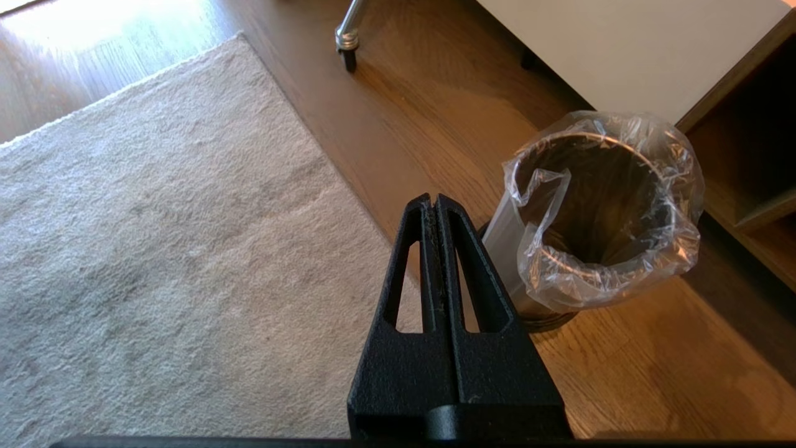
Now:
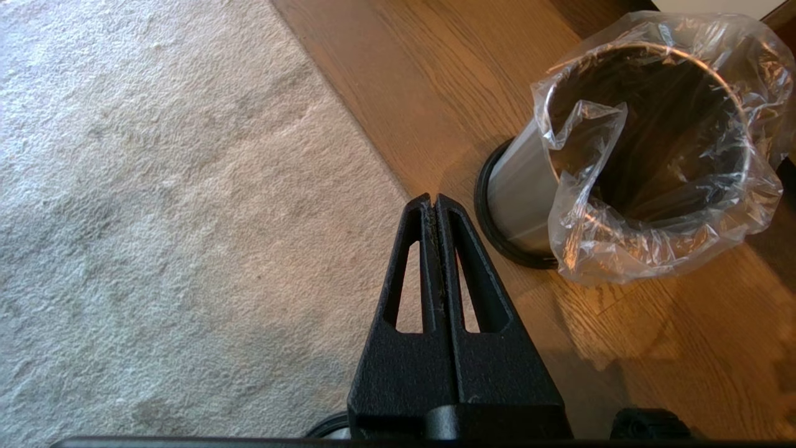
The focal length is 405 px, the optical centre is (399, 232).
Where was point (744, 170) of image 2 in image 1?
[672, 224]
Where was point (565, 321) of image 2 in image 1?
[554, 382]
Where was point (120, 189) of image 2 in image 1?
[150, 257]
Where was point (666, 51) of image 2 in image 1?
[601, 138]
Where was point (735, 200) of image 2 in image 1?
[665, 243]
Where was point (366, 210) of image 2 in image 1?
[369, 278]
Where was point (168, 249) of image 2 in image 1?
[187, 312]
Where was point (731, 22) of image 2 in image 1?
[642, 118]
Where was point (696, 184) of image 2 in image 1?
[640, 239]
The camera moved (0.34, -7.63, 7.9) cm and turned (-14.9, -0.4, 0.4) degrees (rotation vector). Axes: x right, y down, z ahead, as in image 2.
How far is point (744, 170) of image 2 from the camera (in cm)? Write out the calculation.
In image 1: (672, 224)
Lens distortion: small
With the camera's turn undone = (672, 224) rotated by (14.9, 0.4, -0.4) degrees = (687, 113)
Parallax in x = 687 - 744 = -57 px
Pixels from centre = 687 - 399 = 288 px
Depth = (focal length * move right - pixels from centre * move ahead) / parallax = (405 * 0.34 - 288 * 7.9) / (-57) = (137.7 - 2275.2) / (-57) = -2137.5 / (-57) = 37.5 cm
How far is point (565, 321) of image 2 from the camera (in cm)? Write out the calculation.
In image 1: (554, 382)
Lens distortion: small
With the camera's turn undone = (554, 382) rotated by (14.9, 0.4, -0.4) degrees = (549, 270)
Parallax in y = 270 - 321 = -51 px
Pixels from centre = 270 - 232 = 38 px
Depth = (focal length * move down - pixels from centre * move ahead) / parallax = (405 * (-7.63) - 38 * 7.9) / (-51) = (-3090.15 - 300.2) / (-51) = -3390.35 / (-51) = 66.5 cm
